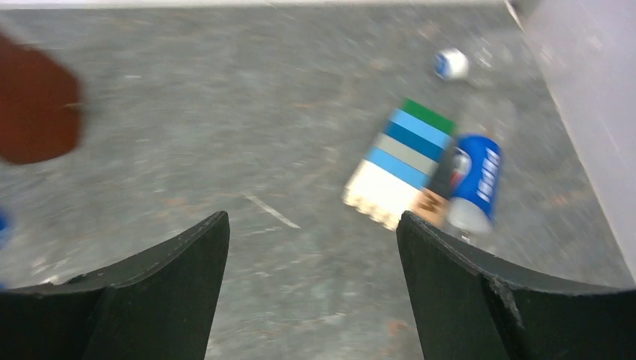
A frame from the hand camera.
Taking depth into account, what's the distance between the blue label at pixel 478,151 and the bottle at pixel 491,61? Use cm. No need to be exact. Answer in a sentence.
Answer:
The real-world distance between the blue label at pixel 478,151 and the bottle at pixel 491,61 is approximately 21cm.
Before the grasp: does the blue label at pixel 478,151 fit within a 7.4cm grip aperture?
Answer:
yes
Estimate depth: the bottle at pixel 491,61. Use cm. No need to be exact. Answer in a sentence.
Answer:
In camera coordinates, the bottle at pixel 491,61 has a depth of 44cm.
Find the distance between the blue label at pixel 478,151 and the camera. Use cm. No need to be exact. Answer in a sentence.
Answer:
From the look of it, the blue label at pixel 478,151 is 32cm from the camera.
